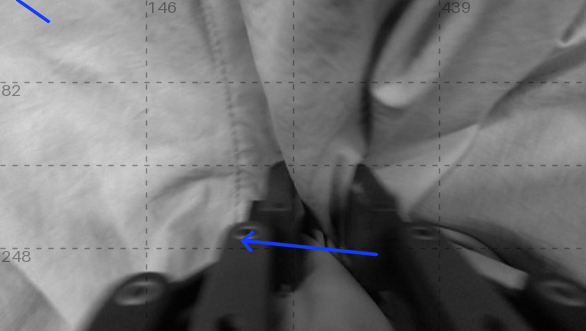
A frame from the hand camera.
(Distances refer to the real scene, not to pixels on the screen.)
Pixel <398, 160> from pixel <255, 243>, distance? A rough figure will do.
7 centimetres
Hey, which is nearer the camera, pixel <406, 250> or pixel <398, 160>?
pixel <406, 250>
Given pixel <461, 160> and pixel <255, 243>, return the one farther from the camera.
pixel <461, 160>
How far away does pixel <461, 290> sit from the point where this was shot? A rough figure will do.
5 centimetres
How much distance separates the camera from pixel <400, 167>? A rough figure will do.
12 centimetres
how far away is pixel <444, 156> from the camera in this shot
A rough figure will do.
11 centimetres
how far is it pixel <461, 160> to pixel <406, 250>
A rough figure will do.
6 centimetres
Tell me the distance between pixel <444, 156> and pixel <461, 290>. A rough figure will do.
7 centimetres
